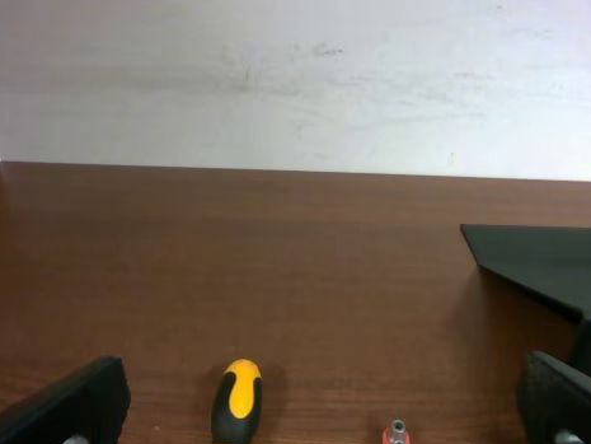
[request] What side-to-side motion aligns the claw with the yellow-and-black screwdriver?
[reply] 5.2 cm left
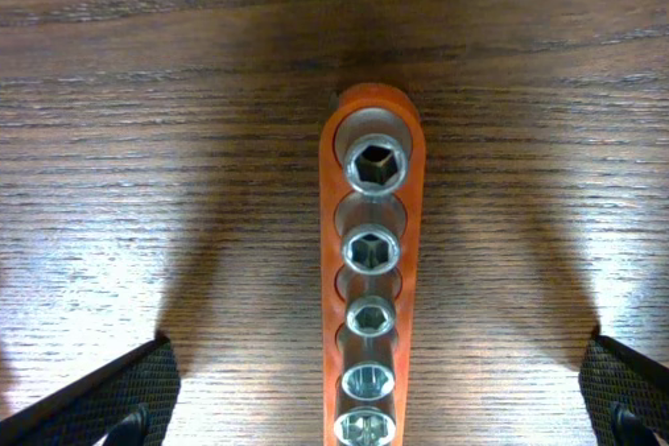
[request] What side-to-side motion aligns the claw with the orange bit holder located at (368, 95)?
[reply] 0.1 cm left
